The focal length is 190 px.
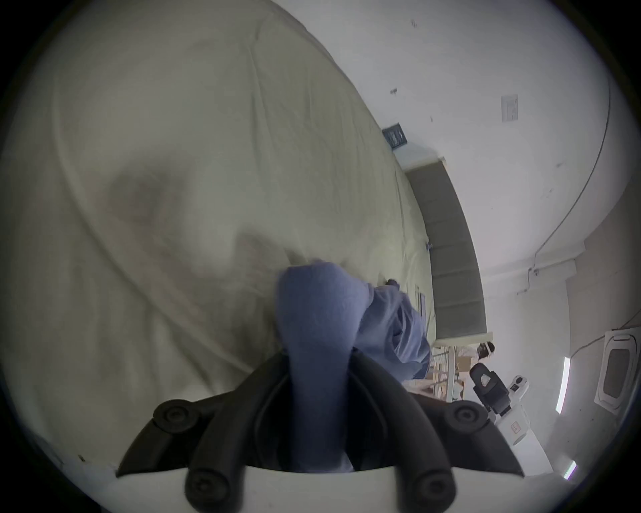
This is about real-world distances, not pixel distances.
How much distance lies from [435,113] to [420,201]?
59.0cm

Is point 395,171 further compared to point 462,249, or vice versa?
point 462,249

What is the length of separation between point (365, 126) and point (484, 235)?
141.8 centimetres

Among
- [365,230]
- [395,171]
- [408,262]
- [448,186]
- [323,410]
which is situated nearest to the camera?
[323,410]

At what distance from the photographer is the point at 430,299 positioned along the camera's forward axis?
0.783 metres

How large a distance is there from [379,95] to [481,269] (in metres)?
1.426

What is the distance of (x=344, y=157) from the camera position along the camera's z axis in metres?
0.253

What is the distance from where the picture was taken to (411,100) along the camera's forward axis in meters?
0.752

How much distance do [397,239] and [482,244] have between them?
1322mm

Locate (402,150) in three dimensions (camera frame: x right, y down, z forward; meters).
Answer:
(0.567, -0.748, 1.113)

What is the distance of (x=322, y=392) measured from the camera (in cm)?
6.8

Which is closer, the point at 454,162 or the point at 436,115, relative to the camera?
the point at 436,115

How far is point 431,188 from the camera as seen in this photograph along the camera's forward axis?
1.039 meters

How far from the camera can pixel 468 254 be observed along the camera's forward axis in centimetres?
80.9

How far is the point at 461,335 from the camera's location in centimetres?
71.3

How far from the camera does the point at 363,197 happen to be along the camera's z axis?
283mm

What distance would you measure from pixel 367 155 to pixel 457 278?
0.817 meters

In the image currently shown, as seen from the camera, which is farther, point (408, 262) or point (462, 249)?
point (462, 249)

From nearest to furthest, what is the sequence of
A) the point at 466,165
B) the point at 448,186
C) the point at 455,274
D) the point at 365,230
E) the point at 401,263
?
the point at 365,230 → the point at 401,263 → the point at 455,274 → the point at 448,186 → the point at 466,165

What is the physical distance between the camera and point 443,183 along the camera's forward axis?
0.999m

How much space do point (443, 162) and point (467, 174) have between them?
1.234 feet

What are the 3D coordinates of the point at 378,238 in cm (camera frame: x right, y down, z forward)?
(10.1, -3.3, 31.9)

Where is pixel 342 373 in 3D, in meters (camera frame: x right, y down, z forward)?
(0.009, 0.051, 0.073)
